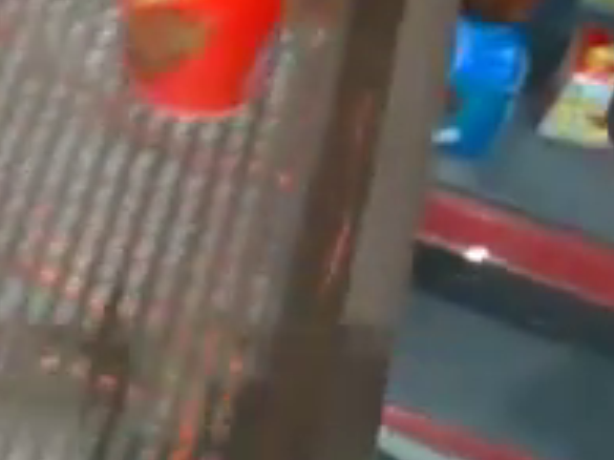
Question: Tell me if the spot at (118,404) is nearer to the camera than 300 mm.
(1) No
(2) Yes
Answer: (1)

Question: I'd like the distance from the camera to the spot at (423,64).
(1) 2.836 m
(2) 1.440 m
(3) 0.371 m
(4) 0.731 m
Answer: (3)

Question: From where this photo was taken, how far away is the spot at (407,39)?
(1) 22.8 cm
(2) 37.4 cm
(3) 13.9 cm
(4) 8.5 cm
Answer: (2)

